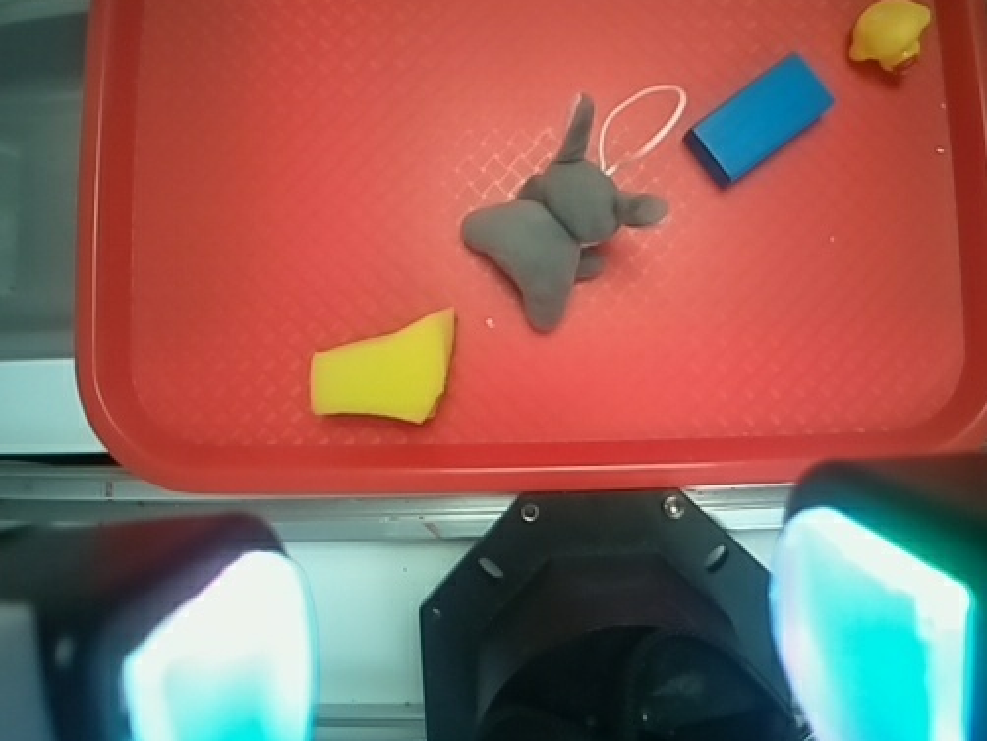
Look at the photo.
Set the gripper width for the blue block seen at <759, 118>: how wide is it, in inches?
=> 1.2 in
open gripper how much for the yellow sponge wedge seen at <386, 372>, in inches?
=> 1.4 in
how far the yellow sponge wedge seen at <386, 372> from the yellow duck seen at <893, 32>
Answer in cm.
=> 25.6 cm
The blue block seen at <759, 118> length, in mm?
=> 63 mm
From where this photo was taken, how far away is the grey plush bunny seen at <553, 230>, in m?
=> 0.252 m
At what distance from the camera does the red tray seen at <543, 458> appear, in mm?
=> 270 mm
